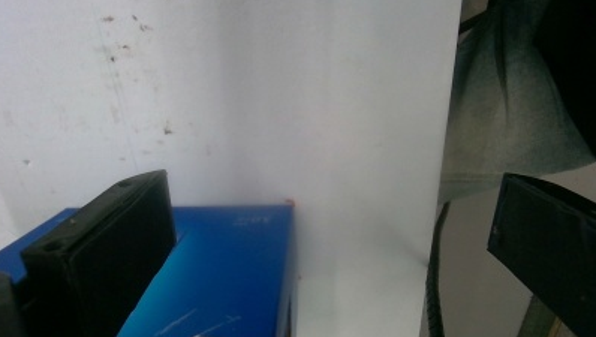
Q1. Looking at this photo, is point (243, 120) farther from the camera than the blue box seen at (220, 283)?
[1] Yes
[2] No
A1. 1

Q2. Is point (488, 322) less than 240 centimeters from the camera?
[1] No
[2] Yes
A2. 2

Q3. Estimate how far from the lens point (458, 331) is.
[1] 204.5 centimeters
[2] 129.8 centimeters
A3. 2

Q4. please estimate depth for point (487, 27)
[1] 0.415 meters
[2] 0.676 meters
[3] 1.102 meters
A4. 1

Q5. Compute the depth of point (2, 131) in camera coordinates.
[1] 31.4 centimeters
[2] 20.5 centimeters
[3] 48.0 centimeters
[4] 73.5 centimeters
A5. 1

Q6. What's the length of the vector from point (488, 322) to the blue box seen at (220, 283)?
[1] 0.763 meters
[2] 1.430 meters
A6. 2

